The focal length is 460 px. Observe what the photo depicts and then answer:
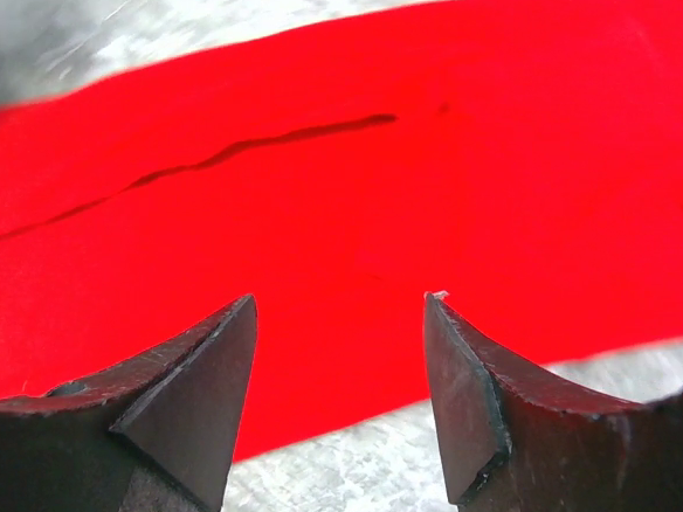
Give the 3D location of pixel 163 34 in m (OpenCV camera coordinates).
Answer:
(-0.134, -0.167, 0.345)

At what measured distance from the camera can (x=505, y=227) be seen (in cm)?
32.5

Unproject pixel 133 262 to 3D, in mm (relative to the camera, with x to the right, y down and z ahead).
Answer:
(-143, 4, 321)

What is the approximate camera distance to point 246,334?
0.137 m

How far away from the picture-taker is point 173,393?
8.5 cm

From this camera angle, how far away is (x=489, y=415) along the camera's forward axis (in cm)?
7.5

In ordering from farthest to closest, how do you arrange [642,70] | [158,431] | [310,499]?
[642,70], [310,499], [158,431]

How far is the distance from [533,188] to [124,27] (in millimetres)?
327

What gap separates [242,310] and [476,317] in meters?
0.225

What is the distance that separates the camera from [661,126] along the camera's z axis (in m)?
0.333

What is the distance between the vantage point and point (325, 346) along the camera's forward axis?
0.316 m

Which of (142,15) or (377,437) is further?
(142,15)

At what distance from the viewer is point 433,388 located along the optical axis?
0.419 ft

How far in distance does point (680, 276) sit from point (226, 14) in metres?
0.387

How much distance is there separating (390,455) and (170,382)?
0.261 m

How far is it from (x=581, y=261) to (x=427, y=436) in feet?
0.540

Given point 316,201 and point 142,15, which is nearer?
point 316,201

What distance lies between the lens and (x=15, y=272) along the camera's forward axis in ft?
1.051

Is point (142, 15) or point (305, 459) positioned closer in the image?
point (305, 459)

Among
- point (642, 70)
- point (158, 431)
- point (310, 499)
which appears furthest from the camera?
point (642, 70)

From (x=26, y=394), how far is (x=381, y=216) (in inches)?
10.49

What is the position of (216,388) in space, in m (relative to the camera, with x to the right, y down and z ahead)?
(-0.029, 0.031, 0.109)

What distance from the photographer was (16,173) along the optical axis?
1.080 feet
